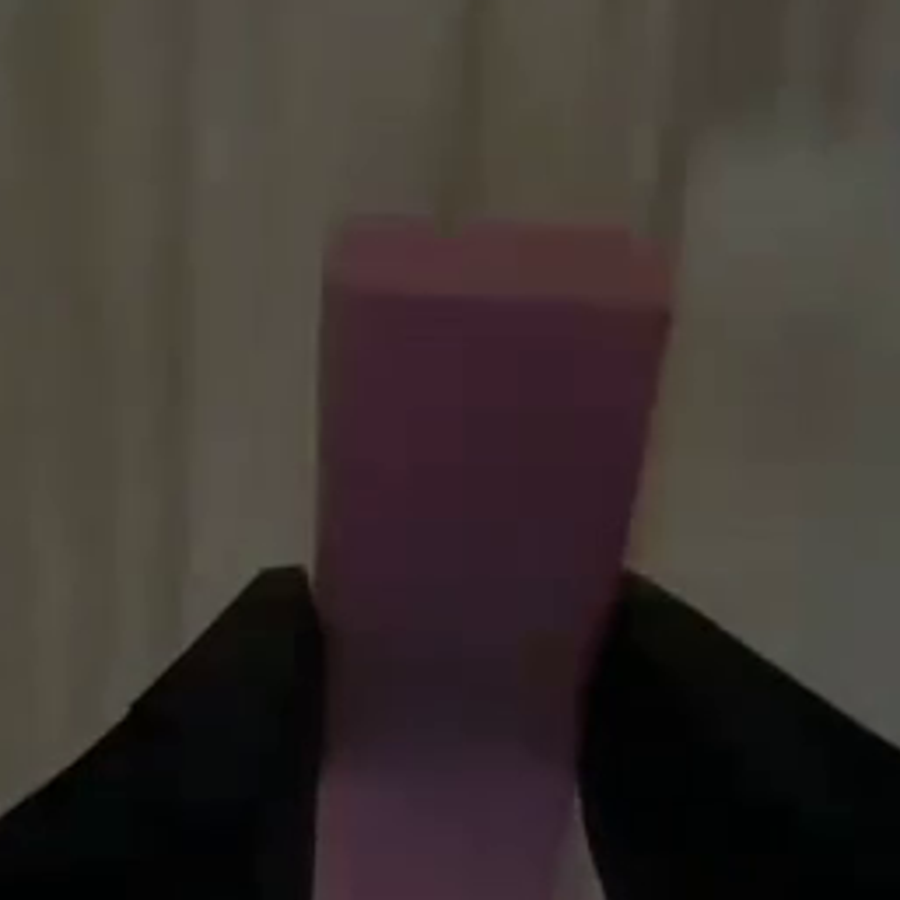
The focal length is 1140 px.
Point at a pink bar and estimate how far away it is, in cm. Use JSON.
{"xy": [495, 334], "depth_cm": 8.0}
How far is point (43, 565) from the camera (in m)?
0.18
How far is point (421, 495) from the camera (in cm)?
8.6
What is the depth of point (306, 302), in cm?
16.8
